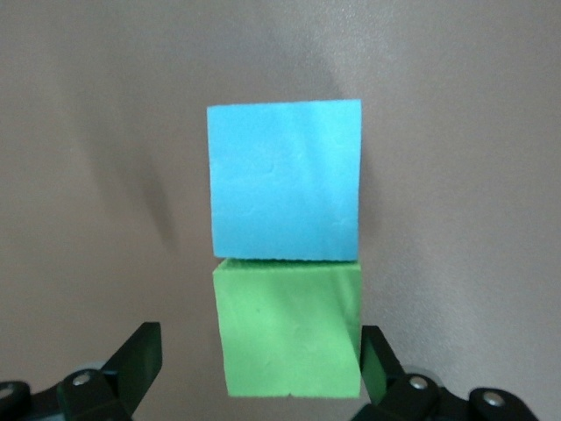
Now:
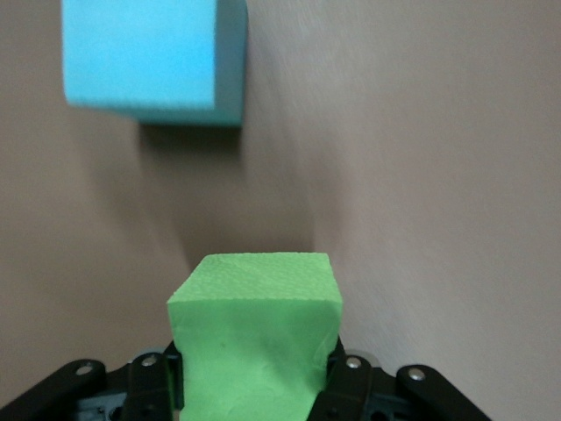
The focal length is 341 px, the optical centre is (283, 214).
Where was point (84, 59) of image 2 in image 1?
[231, 222]
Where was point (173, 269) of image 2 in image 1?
hidden
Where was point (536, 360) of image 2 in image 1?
out of view
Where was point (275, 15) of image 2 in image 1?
[380, 125]
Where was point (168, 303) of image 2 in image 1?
moved
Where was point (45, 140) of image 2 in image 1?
[160, 246]
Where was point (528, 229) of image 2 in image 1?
out of view
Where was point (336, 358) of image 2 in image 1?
on the gripper
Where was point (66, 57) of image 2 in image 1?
[214, 221]
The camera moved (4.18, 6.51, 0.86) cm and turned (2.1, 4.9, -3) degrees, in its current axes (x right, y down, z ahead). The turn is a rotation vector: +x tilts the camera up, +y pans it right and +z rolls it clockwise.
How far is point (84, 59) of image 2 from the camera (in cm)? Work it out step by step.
Match in image 1: (231, 222)
Lens distortion: small
Without the rotation = (231, 222) rotated by (-2.1, -4.9, 3) degrees = (200, 231)
Parallax in y = 231 - 59 = 172 px
Pixels from centre = 231 - 214 = 17 px
Depth = (focal length * move down - pixels from centre * move ahead) / parallax = (341 * 6.51 - 17 * 0.86) / 172 = (2219.91 - 14.62) / 172 = 2205.29 / 172 = 12.8 cm
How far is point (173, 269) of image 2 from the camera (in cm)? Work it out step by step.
Match in image 1: hidden, so can't triangulate
Depth by eye ~ 19.9 cm
